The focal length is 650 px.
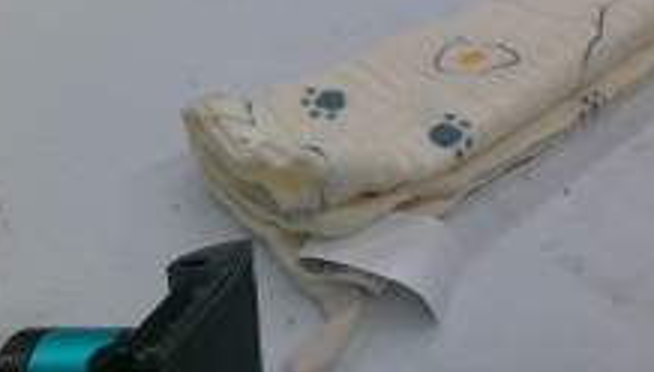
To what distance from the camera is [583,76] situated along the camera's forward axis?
228mm

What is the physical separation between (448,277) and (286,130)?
0.070 meters

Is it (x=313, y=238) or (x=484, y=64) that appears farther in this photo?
(x=484, y=64)

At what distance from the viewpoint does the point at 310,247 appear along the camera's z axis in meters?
0.182

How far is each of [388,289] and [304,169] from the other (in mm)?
45

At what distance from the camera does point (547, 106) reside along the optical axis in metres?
0.222

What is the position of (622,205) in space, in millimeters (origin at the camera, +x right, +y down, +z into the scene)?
(101, 6, 213)

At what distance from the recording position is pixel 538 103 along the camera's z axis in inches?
8.55

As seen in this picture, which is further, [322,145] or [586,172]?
[586,172]

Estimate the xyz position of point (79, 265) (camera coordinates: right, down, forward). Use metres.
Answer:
(-0.073, 0.024, 0.202)

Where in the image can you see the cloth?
(478, 73)

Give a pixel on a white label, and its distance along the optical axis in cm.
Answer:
(409,262), 18.2 cm

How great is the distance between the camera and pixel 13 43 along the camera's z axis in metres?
0.287

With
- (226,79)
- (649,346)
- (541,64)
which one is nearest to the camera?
(649,346)

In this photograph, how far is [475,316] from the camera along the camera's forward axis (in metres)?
0.183

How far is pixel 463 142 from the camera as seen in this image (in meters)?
0.199

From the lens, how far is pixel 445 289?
187 mm

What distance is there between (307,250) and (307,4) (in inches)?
6.31

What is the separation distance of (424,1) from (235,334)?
0.250 meters
